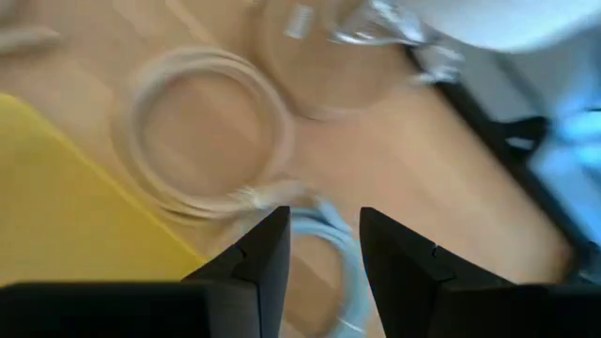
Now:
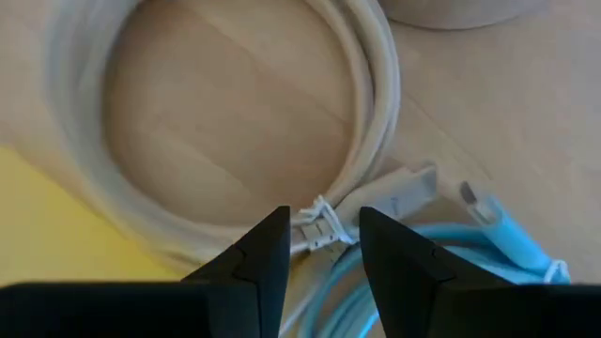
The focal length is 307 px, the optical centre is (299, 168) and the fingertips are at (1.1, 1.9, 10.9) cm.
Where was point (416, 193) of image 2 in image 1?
[292, 190]
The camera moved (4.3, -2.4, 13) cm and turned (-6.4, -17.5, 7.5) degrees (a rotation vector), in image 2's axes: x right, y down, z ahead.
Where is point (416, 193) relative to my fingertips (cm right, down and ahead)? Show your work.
Same point in image 1: (292, 190)
Lens distortion: small
Without the rotation = (292, 190) rotated by (6.4, 17.5, -7.5) degrees = (389, 150)
Disparity in y = 150 - 193 = -43 px
Pixels from centre = 150 - 168 = -18 px
Depth = (focal length * move down - pixels from centre * move ahead) / disparity = (307 * (-2.4) - (-18) * 13) / (-43) = (-736.8 - (-234)) / (-43) = -502.8 / (-43) = 11.7 cm
Right of the camera = (x - centre x) * depth / focal length = (416 - 299) * 11.7 / 307 = 4.5 cm
Down from the camera = (y - centre y) * depth / focal length = (193 - 168) * 11.7 / 307 = 1.0 cm
From the fingertips = (right, down, depth) - fingertips = (4.5, 1.0, 11.7) - (1.1, 1.9, 10.9) = (3.4, -0.9, 0.8) cm
Between the fingers? maybe
